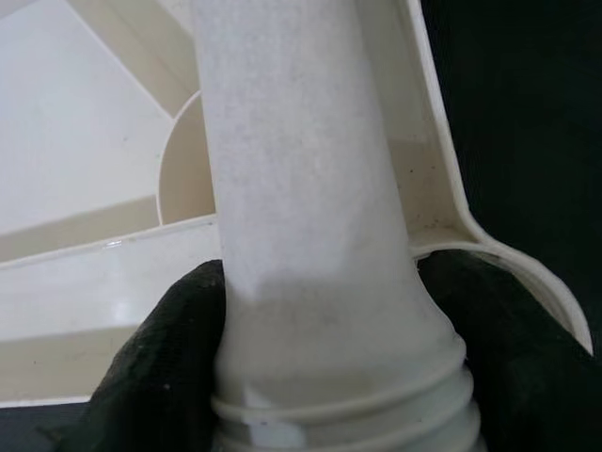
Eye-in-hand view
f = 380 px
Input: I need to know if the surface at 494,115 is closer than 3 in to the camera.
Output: No.
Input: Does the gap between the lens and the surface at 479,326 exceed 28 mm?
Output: Yes.
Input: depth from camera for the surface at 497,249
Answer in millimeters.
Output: Approximately 95 mm.
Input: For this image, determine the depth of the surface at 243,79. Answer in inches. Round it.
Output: Approximately 3 in.
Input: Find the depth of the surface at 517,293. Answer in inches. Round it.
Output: Approximately 3 in.
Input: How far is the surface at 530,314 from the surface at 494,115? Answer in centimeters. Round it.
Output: Approximately 7 cm.
